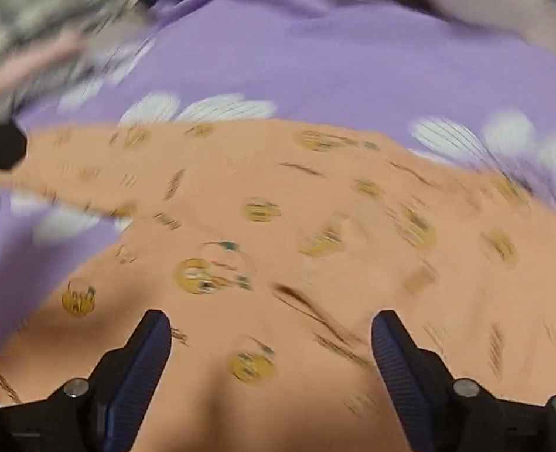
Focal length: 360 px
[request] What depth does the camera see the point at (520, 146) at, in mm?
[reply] Somewhere near 312 mm.
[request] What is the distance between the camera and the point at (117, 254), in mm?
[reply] Approximately 241 mm.
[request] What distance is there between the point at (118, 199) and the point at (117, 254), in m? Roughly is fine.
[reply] Close to 0.06 m.
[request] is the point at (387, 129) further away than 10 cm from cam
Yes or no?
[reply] Yes
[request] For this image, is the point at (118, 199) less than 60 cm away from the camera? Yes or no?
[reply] Yes
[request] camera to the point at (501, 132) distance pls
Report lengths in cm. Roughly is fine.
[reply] Roughly 33 cm.
